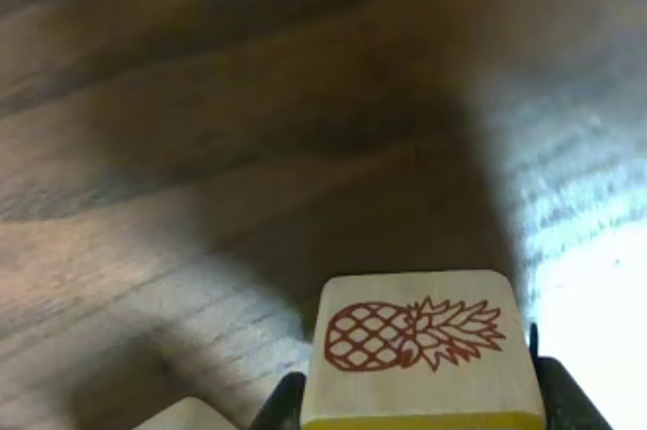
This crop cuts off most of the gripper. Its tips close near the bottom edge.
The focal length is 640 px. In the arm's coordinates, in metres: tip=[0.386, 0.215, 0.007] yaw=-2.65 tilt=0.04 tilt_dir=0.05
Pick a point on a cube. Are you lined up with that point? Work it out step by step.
Cube: pixel (423, 421)
Going straight down, the gripper lands at: (405, 427)
Offset right in the picture ≈ 0.004 m
Offset up in the picture ≈ 0.015 m
Picture right, in the arm's axes = (cos(yaw), sin(yaw)) = (cos(-2.65), sin(-2.65)) = (-0.882, -0.472)
Picture up, in the arm's axes = (-sin(yaw), cos(yaw)) = (0.472, -0.882)
Move = offset right · picture right + offset up · picture up = 0.004 · (-0.882, -0.472) + 0.015 · (0.472, -0.882) = (0.004, -0.015) m
Goal = tip + move = (0.386, 0.215) + (0.004, -0.015) = (0.390, 0.200) m
Length of the move = √(0.004² + (-0.015)²) = 0.016 m
Lined up (within 0.02 m)? 0.016 < 0.02, so yes
